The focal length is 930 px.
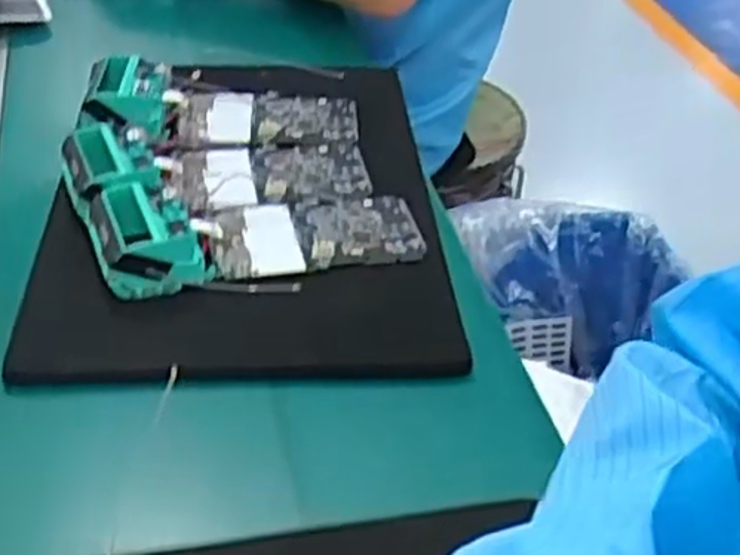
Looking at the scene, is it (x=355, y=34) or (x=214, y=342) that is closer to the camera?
(x=214, y=342)

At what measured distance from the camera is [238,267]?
0.548 metres

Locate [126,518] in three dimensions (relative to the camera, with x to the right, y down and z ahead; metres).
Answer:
(-0.135, 0.134, 0.514)

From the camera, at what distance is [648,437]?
1.043 feet

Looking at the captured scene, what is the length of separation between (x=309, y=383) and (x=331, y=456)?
45mm

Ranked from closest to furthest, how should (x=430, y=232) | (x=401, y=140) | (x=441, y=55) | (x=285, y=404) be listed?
1. (x=285, y=404)
2. (x=430, y=232)
3. (x=401, y=140)
4. (x=441, y=55)

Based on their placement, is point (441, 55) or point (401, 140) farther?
point (441, 55)

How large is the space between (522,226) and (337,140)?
0.873 ft

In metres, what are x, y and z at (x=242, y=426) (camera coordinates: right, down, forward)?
(-0.070, 0.082, 0.509)

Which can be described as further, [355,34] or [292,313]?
[355,34]

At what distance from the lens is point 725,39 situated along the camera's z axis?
8.750 ft

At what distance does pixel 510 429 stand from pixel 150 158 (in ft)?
0.928

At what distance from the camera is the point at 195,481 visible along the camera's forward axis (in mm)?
515

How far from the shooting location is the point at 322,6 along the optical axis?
0.846 m

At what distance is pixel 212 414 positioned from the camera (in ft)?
1.661

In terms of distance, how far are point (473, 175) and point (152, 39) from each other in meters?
0.431

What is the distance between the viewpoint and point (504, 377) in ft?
1.711

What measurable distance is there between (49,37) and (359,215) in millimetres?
363

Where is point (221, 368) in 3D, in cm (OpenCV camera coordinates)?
(-8.0, 4.9, 50.0)

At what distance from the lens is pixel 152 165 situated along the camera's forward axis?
59.0 cm

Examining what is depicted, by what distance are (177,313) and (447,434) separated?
166 mm

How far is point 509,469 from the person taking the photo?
52.6 cm

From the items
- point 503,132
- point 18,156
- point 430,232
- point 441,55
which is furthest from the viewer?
point 503,132
